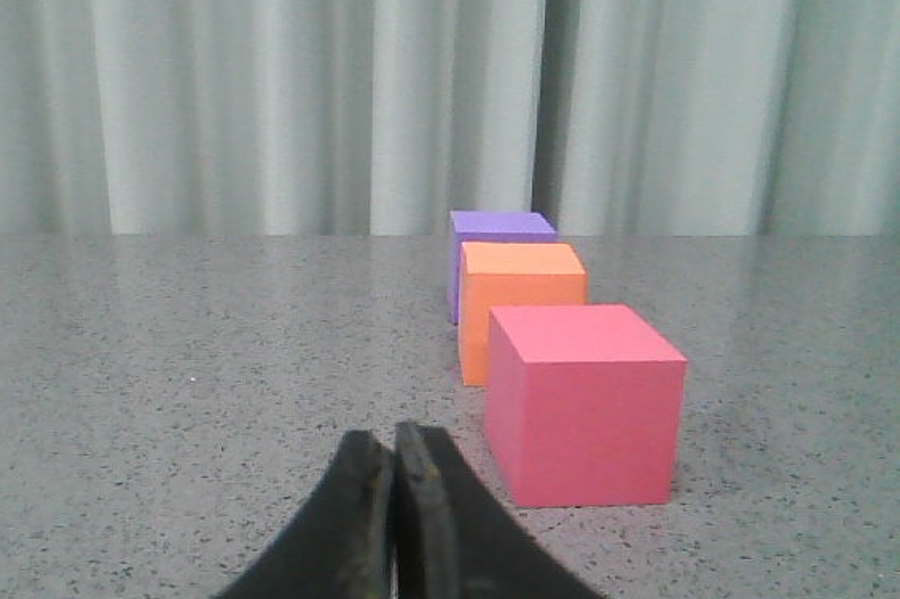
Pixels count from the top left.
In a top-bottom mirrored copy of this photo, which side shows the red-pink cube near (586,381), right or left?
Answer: right
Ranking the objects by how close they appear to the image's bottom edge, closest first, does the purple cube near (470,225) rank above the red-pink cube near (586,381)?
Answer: no
